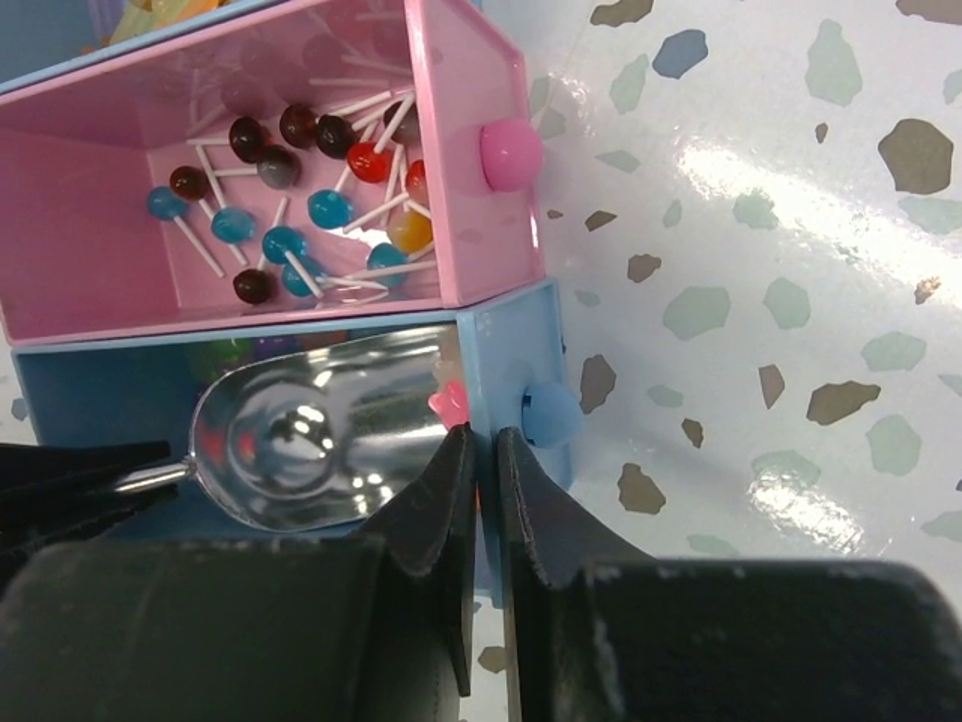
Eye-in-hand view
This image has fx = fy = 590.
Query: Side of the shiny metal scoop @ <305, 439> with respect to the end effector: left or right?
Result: left
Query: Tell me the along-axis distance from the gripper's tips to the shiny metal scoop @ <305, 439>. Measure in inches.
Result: 1.1 inches
